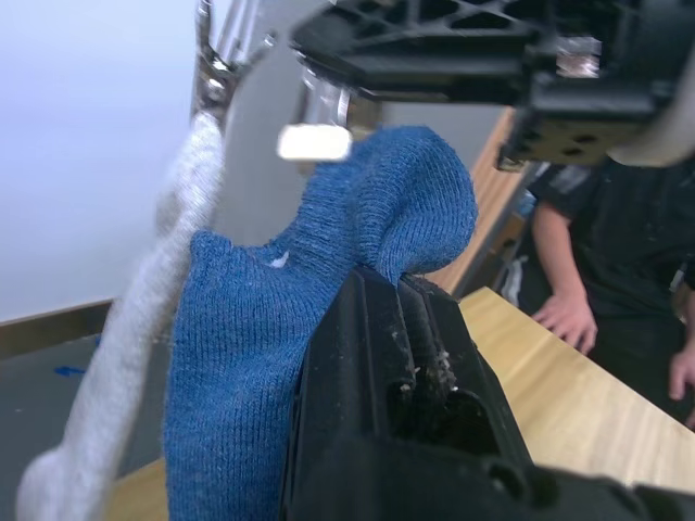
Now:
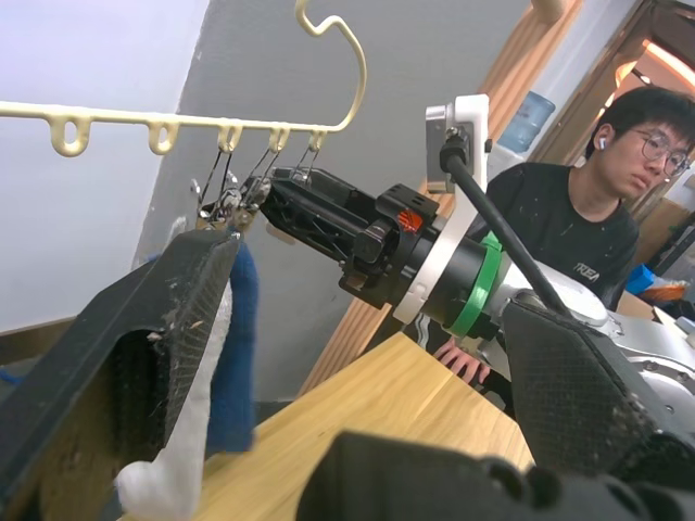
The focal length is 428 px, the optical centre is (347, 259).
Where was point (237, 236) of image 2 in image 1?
moved
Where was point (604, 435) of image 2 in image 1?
on the gripper
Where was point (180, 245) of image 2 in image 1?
on the gripper
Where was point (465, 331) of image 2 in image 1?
moved
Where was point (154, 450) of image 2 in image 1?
on the gripper
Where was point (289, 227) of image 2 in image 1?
moved
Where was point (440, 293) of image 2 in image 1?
moved
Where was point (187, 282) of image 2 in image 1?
on the gripper
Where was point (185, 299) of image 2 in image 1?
on the gripper
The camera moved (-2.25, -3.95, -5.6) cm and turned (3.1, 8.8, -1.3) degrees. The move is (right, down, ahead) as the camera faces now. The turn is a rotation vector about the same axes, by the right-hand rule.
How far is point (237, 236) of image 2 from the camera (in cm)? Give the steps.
Match in image 1: it moved, so can't triangulate
Estimated depth: about 9.8 cm
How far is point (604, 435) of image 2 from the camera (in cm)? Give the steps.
Match in image 1: it moves with the camera, so can't triangulate
Estimated depth: about 6.6 cm
